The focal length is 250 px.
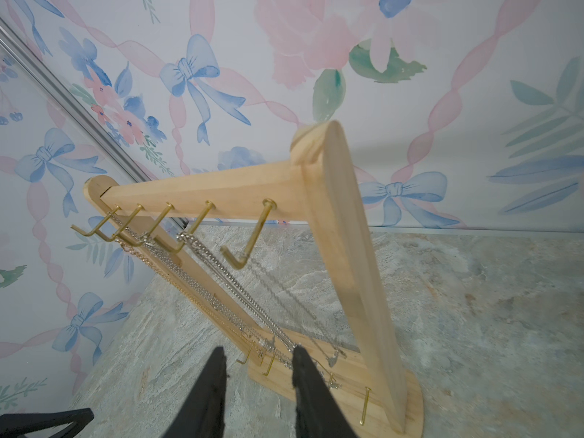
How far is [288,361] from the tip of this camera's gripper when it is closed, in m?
0.306

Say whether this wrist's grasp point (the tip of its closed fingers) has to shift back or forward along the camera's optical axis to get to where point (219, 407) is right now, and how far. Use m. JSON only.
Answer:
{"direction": "back", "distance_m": 0.020}

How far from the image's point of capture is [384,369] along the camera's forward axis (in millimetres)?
183

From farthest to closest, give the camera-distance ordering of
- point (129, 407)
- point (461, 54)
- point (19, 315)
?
point (19, 315), point (129, 407), point (461, 54)

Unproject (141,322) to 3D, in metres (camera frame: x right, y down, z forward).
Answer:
(-0.398, 0.254, 0.603)

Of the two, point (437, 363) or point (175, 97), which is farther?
point (175, 97)

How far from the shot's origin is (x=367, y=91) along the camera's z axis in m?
0.350

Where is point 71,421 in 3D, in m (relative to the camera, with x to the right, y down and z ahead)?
(-0.233, 0.200, 0.233)

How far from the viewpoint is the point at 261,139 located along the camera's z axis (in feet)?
1.545

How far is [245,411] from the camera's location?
1.263 ft

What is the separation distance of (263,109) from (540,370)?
47.9 centimetres

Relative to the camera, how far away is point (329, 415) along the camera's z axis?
6.4 centimetres

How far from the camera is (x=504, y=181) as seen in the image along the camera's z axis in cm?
38.3

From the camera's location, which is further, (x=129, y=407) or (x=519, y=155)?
(x=129, y=407)

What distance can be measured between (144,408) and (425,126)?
667mm

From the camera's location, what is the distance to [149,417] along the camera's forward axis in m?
0.432

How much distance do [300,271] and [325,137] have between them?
1.490ft

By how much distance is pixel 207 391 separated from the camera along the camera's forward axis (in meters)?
0.068

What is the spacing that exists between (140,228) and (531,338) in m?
0.460

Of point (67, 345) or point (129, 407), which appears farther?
point (67, 345)

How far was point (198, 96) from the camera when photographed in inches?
17.52

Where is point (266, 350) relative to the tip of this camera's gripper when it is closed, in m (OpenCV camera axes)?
(-0.036, 0.161, 0.327)

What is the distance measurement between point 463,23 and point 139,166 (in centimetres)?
76.1

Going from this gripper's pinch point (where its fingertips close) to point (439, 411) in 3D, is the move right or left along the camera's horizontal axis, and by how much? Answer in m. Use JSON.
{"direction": "right", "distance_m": 0.183}

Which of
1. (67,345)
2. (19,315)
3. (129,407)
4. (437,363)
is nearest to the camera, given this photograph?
(437,363)

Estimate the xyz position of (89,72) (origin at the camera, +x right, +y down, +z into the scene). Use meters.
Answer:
(-0.442, -0.299, 0.485)

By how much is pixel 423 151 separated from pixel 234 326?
0.368 m
